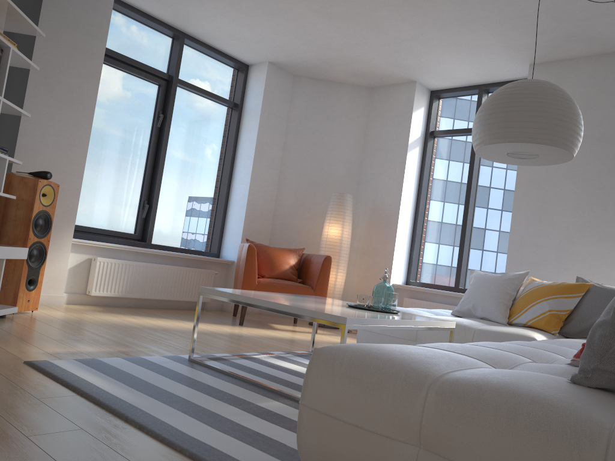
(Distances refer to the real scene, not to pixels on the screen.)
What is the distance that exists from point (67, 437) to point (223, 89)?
17.4 ft

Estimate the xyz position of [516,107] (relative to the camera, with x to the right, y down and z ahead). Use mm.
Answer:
(1122, -662, 2856)

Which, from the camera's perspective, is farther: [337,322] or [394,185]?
[394,185]

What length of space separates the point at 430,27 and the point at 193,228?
3366 mm

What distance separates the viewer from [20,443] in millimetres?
1597

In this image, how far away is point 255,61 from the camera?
6.39 metres

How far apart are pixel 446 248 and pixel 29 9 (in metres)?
4.75

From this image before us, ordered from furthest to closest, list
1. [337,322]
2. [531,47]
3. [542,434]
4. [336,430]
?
[531,47] > [337,322] > [336,430] > [542,434]

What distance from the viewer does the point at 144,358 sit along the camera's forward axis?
9.72ft

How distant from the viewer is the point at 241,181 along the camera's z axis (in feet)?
20.8

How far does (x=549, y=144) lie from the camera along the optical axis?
2826 mm

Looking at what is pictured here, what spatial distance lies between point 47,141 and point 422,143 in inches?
162

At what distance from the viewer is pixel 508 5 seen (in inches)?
172

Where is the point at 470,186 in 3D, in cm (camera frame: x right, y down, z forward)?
(184, -49, 601)

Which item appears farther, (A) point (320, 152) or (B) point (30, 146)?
(A) point (320, 152)

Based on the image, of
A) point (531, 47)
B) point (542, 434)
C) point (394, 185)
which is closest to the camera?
point (542, 434)

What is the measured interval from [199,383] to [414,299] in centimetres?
386

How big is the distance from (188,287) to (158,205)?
3.20 ft

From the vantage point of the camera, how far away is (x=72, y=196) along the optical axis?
15.4 ft

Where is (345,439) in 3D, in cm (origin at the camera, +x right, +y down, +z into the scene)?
(10, 58, 148)

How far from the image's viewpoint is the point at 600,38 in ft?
15.4

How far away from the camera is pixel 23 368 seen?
2440mm

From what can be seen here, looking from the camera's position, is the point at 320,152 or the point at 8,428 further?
the point at 320,152
